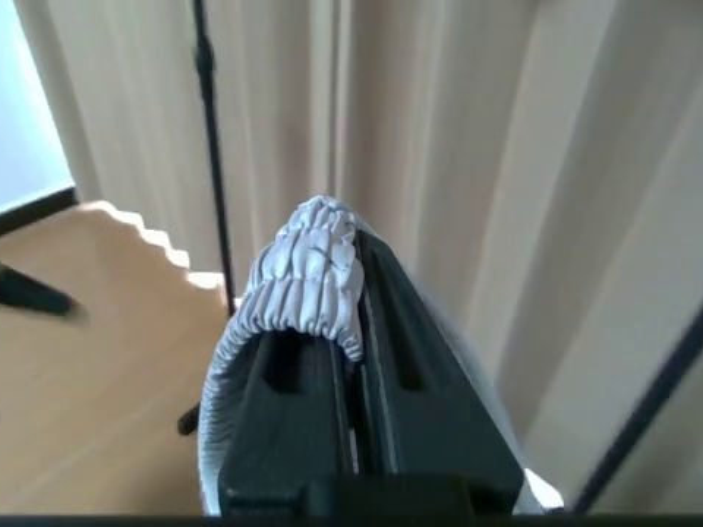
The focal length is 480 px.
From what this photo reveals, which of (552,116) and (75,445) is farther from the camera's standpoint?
(75,445)

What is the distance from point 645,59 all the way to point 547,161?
0.526 feet

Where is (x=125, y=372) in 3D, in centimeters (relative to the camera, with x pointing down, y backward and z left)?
(28.5, -118.3, 59.1)

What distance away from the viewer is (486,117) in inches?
26.71

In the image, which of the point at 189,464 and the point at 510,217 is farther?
the point at 189,464

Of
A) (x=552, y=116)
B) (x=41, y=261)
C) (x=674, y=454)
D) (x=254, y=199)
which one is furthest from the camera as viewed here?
(x=41, y=261)

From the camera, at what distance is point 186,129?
1.033 metres

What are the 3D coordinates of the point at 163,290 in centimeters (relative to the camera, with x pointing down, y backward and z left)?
(8.4, -141.6, 58.2)

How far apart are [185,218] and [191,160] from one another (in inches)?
8.25

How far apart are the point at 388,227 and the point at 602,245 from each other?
35.0 cm

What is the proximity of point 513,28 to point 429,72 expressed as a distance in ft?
0.460

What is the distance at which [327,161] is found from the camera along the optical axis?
0.894m

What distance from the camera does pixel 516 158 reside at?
69.0 centimetres

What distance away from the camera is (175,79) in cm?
95.0

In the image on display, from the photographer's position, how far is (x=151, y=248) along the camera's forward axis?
154.0 centimetres

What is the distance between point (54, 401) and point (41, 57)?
3.011ft

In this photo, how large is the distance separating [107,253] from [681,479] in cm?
157.8

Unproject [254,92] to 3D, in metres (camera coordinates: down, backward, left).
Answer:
(-0.320, -0.877, 0.184)

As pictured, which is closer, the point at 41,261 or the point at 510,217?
the point at 510,217

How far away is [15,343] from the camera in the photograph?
1.248 metres

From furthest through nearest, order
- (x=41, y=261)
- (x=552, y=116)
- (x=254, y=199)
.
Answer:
(x=41, y=261) > (x=254, y=199) > (x=552, y=116)

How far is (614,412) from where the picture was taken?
861 millimetres

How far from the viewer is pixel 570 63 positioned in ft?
1.990
